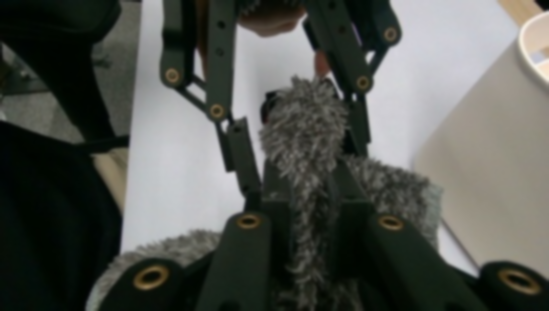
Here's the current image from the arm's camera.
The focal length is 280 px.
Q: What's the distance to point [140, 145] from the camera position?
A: That's 28.1 cm.
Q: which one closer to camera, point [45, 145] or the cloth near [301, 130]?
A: The closer one is the cloth near [301, 130].
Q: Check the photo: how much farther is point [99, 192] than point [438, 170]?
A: Roughly 10.9 cm farther from the camera.
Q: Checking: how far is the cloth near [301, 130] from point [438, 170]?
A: The distance is about 18.7 cm.
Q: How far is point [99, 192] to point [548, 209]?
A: Straight line: 40.9 cm.
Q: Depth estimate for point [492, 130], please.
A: I'd estimate 17.2 cm.
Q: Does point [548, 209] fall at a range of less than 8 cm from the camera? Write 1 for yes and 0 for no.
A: 0
